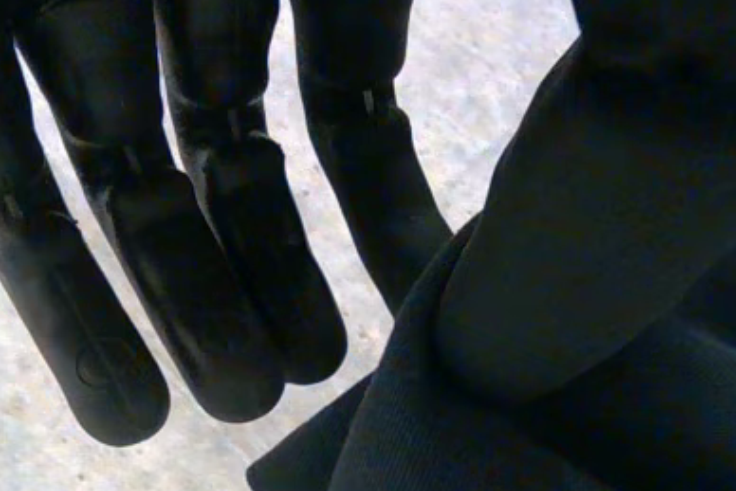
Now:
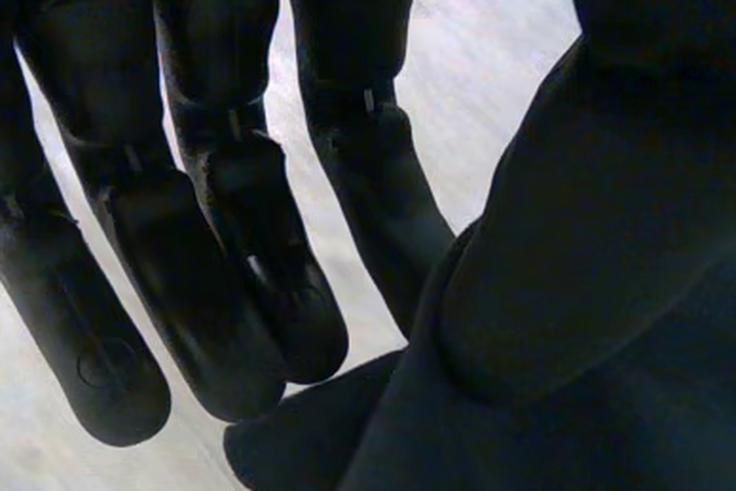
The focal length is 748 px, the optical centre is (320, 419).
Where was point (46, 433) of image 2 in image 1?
[29, 384]
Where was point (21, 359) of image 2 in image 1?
out of view
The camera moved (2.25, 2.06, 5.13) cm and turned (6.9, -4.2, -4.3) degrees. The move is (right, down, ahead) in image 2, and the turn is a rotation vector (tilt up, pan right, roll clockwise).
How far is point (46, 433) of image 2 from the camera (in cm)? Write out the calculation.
Same point in image 1: (29, 384)
Lens distortion: small
Corrected for the turn = (29, 384) rotated by (-6.9, 4.2, 4.3) degrees = (90, 455)
Disparity in x = 90 - 46 = 44 px
Pixels from centre = 90 - 320 = -230 px
Depth = (focal length * move right - pixels from centre * move ahead) / disparity = (748 * 2.25 - (-230) * 5.13) / 44 = (1683 - (-1179.9)) / 44 = 2862.9 / 44 = 65.1 cm
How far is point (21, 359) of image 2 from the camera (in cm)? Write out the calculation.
Same point in image 1: out of view, so can't triangulate
Depth ≈ 65.2 cm
